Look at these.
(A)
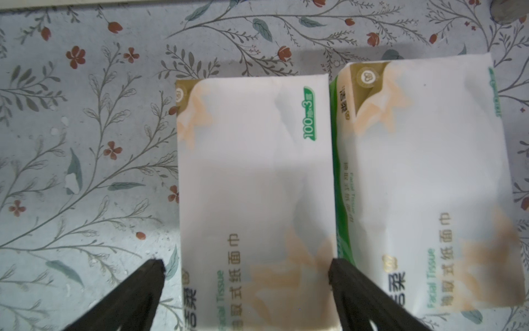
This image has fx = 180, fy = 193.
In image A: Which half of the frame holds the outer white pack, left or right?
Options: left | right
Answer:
right
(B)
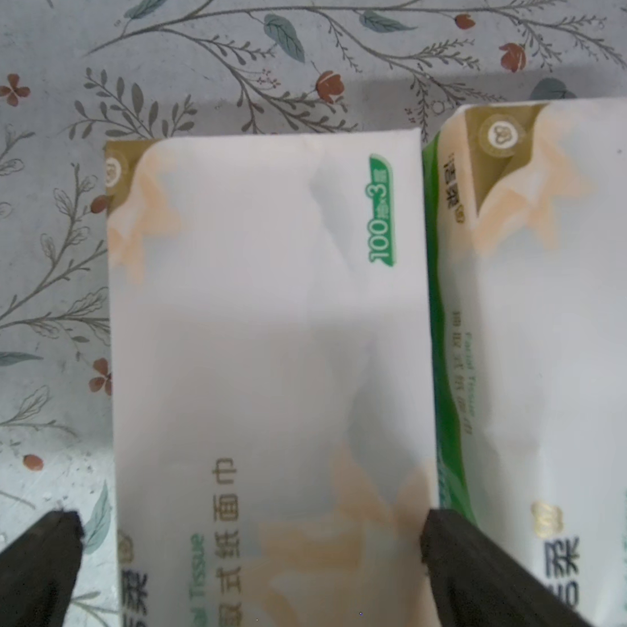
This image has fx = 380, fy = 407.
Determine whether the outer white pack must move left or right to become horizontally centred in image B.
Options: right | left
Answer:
left
